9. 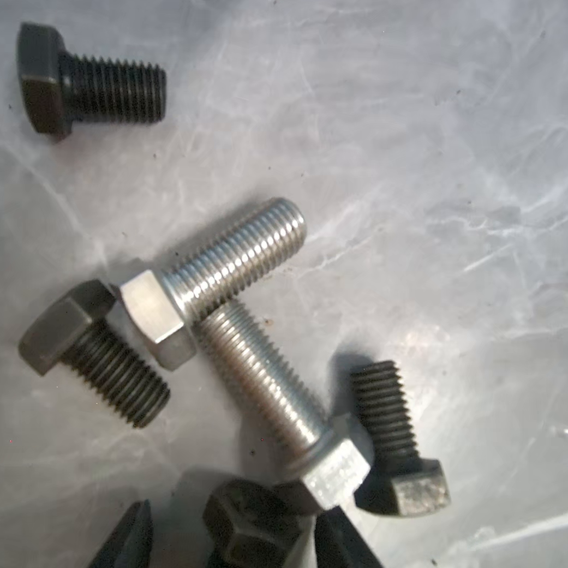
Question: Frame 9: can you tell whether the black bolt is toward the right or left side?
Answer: left

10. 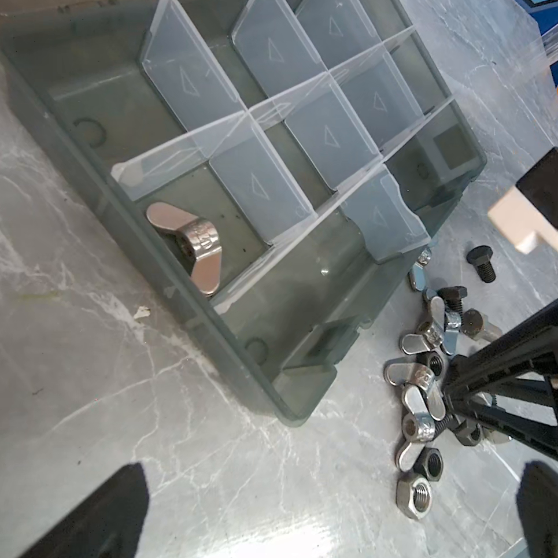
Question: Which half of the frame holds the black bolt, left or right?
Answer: right

